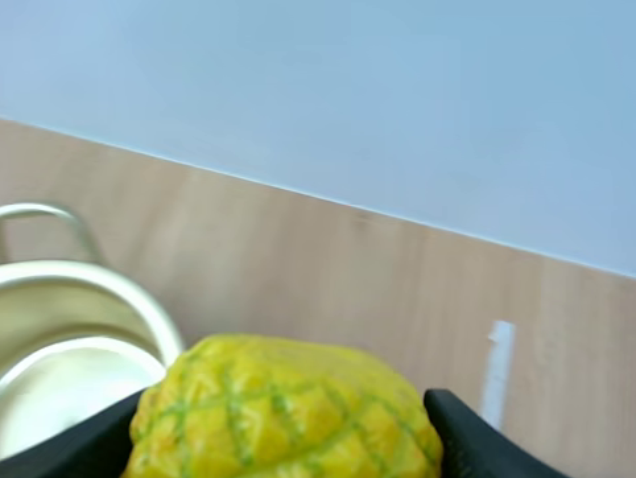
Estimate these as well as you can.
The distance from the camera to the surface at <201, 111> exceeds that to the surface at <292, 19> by four inches.
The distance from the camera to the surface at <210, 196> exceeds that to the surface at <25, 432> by three inches.
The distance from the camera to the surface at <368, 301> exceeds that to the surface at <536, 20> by five inches.
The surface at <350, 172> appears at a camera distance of thirteen inches.
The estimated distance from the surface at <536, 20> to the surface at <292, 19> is four inches.
